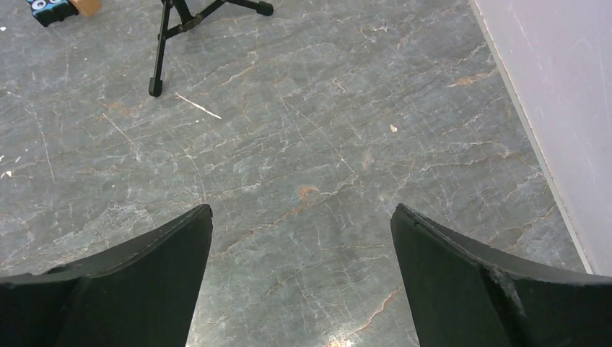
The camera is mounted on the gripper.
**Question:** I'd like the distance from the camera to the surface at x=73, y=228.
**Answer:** Roughly 0.321 meters

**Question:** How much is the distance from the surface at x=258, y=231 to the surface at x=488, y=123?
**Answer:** Roughly 0.288 meters

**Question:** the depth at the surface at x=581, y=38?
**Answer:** Roughly 0.316 meters

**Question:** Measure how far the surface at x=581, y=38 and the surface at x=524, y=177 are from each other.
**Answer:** Roughly 0.149 meters

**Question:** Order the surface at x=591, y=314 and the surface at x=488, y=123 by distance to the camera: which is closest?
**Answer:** The surface at x=591, y=314

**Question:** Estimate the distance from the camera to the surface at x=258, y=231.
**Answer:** Roughly 0.316 meters

